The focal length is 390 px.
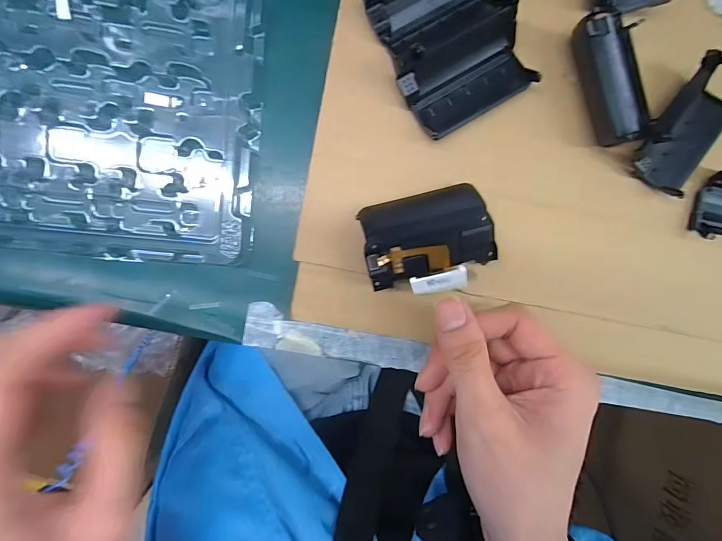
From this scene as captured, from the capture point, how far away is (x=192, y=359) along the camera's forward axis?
0.427 meters

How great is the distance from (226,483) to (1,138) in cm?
26.8

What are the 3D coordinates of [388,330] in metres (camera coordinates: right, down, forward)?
(0.018, 0.036, 0.238)

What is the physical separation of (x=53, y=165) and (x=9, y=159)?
0.021 metres

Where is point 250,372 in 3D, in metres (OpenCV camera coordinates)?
(-0.097, 0.092, 0.363)

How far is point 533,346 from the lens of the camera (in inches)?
7.55

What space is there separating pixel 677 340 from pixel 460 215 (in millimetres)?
197

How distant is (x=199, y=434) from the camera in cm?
33.9

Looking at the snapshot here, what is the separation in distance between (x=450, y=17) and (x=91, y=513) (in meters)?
0.291

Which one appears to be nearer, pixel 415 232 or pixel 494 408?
pixel 494 408

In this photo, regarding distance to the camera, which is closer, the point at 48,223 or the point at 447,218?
the point at 447,218

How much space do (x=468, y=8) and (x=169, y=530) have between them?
1.390 ft

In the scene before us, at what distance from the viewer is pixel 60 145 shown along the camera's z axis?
0.731 ft

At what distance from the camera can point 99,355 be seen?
63.7 cm

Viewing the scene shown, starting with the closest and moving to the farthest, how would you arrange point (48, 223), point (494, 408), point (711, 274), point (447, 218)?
1. point (494, 408)
2. point (447, 218)
3. point (48, 223)
4. point (711, 274)

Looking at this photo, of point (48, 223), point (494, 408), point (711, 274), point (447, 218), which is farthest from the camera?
point (711, 274)

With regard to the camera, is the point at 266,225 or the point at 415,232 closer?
the point at 415,232

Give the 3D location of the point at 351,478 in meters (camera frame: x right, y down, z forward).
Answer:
(-0.007, 0.171, 0.326)

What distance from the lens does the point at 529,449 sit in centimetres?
17.3

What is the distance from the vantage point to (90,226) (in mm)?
225

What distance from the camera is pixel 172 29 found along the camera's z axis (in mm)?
222

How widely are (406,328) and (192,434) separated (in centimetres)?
22.4

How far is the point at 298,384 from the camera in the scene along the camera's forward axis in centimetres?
35.4
